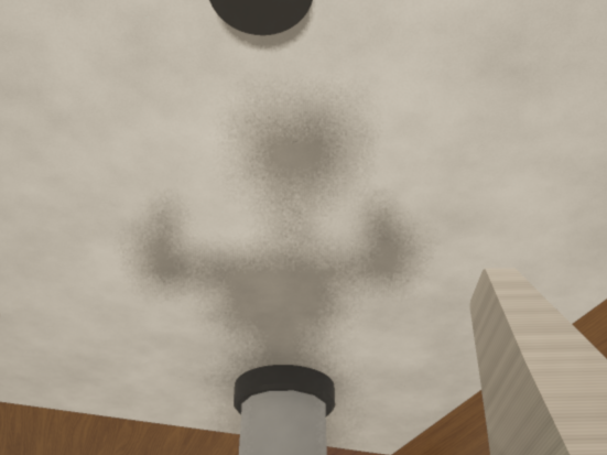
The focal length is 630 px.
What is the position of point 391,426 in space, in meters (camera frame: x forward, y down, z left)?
(0.644, 0.201, -0.089)

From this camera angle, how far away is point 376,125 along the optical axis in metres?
0.325

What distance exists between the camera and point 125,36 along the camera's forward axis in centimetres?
28.2

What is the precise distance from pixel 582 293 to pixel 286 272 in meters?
0.208

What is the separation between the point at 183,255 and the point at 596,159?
0.252 m

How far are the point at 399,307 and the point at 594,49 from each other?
0.232 metres

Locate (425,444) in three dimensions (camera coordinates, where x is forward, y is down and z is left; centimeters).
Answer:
(247.7, 84.1, -47.3)

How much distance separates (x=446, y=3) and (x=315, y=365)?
0.344 metres

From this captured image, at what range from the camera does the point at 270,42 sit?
11.22 inches

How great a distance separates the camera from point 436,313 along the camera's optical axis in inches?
18.52

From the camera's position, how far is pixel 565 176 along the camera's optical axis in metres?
0.355

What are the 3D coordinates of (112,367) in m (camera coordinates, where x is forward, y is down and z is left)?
(0.541, 0.120, 0.164)

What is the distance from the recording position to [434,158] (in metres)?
0.343

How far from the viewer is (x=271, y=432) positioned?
1.663 feet

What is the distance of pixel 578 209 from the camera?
37.8 cm

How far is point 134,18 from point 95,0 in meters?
0.018

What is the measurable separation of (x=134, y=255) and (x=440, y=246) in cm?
19.8

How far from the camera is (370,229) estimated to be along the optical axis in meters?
0.392
